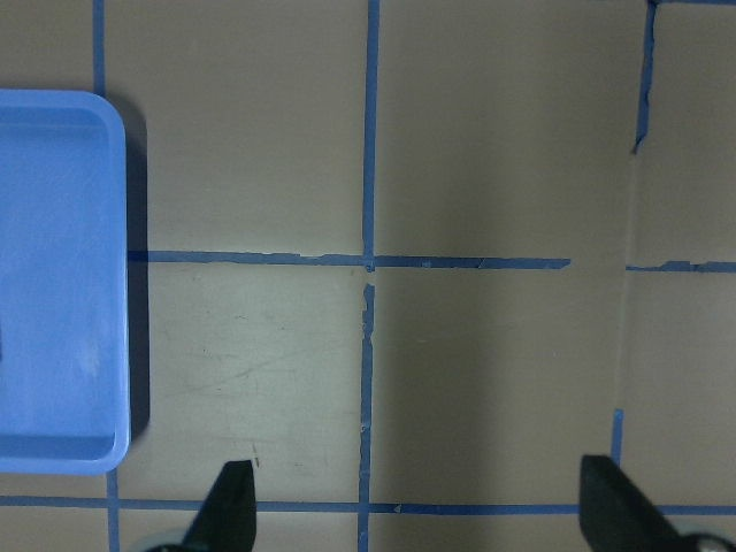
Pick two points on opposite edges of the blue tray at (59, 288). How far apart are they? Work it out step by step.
True size ≈ 33.5 cm
Opposite edges: (64, 91), (64, 473)
Size in pixels = 473 - 91 = 382 px
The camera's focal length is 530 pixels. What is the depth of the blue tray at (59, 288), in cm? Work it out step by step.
Depth = focal length × true size / size in pixels = 530 × 33.5 / 382 = 46.5 cm
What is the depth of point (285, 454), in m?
0.504
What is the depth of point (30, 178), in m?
0.470
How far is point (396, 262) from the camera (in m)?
0.485
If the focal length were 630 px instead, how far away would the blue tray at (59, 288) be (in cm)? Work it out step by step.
Depth = focal length × true size / size in pixels = 630 × 33.5 / 382 = 55.2 cm
